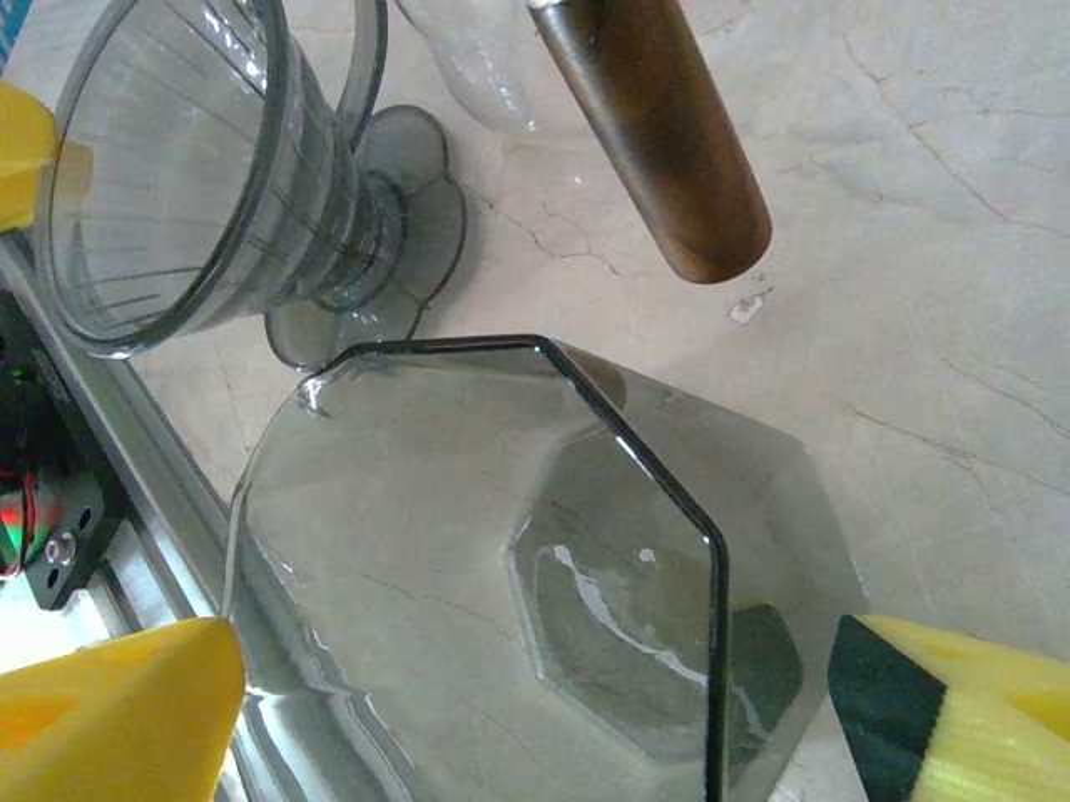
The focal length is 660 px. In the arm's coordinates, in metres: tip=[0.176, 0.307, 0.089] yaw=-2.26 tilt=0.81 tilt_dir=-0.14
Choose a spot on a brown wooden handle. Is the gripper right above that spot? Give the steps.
Brown wooden handle: pixel (654, 132)
Going straight down, the gripper lands at: (692, 603)
Offset right in the image ≈ 0.019 m, ignoring height (the point only appears left of the landing spot because of the viewpoint)
Offset up in the image ≈ 0.081 m
Image right, in the arm's axes = (cos(yaw), sin(yaw)) = (cos(-2.26), sin(-2.26)) = (-0.636, -0.772)
Image up, in the arm's axes = (-sin(yaw), cos(yaw)) = (0.772, -0.636)
Move = offset right × image right + offset up × image up = 0.019 × (-0.636, -0.772) + 0.081 × (0.772, -0.636) = (0.050, -0.066) m
Goal = tip + move = (0.176, 0.307) + (0.050, -0.066) = (0.226, 0.241) m
Length of the move = √(0.050² + (-0.066)²) = 0.083 m
Lined up (within 0.02 m)? 0.083 ≥ 0.02, so no
